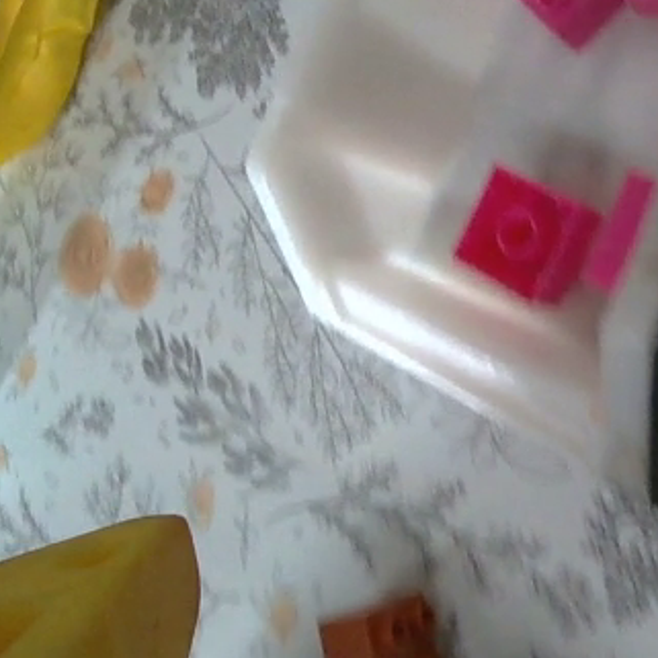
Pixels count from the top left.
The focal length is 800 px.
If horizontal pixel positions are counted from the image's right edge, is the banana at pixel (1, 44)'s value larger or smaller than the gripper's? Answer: Larger
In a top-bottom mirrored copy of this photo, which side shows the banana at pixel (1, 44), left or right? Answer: Left
